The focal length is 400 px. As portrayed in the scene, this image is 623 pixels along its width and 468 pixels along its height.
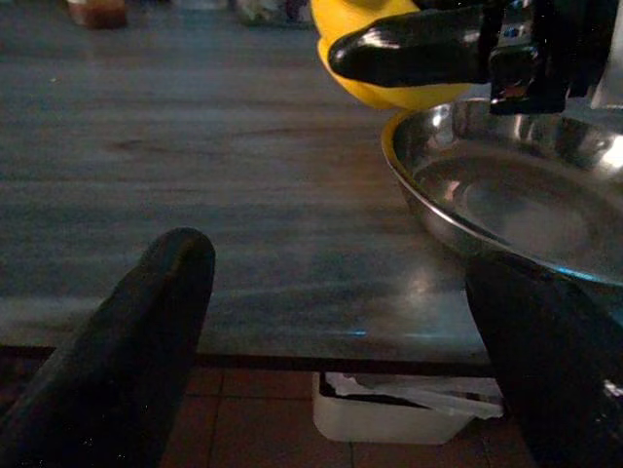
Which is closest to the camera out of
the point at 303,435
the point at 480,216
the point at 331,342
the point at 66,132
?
the point at 331,342

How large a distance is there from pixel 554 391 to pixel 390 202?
123mm

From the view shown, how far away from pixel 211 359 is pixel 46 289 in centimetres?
6.0

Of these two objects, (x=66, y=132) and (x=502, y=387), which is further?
(x=66, y=132)

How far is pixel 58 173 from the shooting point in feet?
0.590

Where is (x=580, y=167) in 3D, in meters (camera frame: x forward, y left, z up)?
(0.211, -0.143, 0.035)

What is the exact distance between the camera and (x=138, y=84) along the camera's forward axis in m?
0.263

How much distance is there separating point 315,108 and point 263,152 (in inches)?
2.60

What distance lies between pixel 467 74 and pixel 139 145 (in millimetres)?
158

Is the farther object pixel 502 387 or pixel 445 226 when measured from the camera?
pixel 445 226

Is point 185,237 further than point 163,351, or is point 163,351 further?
point 185,237

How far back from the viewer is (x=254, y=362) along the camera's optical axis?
4.99 inches

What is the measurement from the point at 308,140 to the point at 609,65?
0.137m

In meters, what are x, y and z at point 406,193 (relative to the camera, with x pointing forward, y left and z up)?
(0.161, -0.038, 0.016)

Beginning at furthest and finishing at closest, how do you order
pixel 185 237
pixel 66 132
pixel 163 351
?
pixel 66 132 → pixel 185 237 → pixel 163 351

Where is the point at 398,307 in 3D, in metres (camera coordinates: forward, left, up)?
(0.136, -0.029, -0.026)

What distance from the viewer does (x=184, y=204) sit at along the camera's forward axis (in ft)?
0.557

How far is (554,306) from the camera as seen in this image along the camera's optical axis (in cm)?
7.1

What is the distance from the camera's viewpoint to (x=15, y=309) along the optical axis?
0.403 feet

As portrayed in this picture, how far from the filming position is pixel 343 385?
609 millimetres

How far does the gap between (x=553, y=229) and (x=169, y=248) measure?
0.170m

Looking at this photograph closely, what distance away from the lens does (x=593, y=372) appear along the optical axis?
0.061 meters

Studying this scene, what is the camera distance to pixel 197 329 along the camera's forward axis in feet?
0.277
